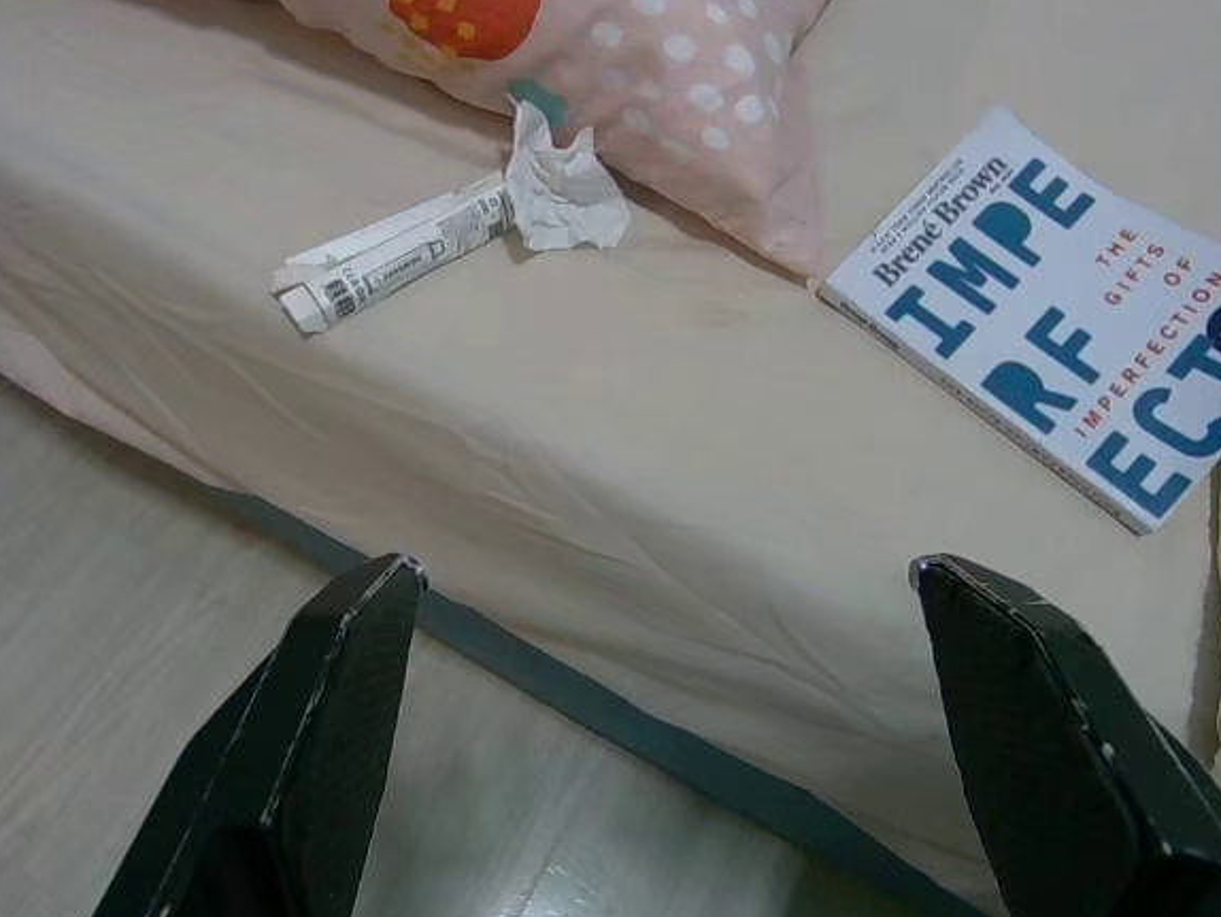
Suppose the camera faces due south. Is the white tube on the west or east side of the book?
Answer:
east
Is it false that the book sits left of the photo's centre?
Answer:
yes
